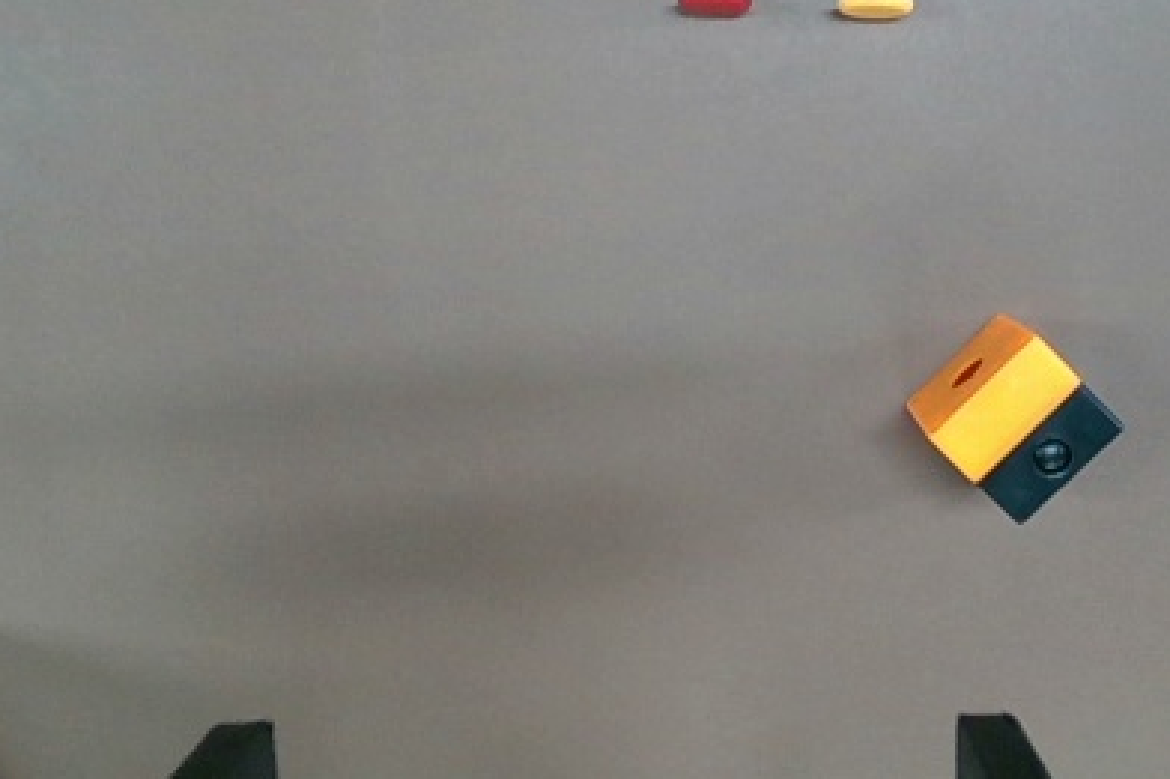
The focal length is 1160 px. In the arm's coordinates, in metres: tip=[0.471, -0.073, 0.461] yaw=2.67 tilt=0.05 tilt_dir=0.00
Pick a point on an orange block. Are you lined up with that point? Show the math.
Orange block: pixel (1016, 416)
Going straight down, the gripper lands at: (704, 308)
Offset right in the image ≈ 0.152 m
Offset up in the image ≈ -0.045 m
Image right, in the arm's axes = (cos(yaw), sin(yaw)) = (cos(2.67), sin(2.67)) = (-0.891, 0.454)
Image up, in the arm's axes = (-sin(yaw), cos(yaw)) = (-0.454, -0.891)
Move = offset right × image right + offset up × image up = 0.152 × (-0.891, 0.454) + (-0.045) × (-0.454, -0.891) = (-0.115, 0.109) m
Target = tip + move = (0.471, -0.073) + (-0.115, 0.109) = (0.356, 0.036) m
Distance to move = √((-0.115)² + 0.109²) = 0.158 m
Lined up (within 0.02 m)? 0.158 ≥ 0.02, so no
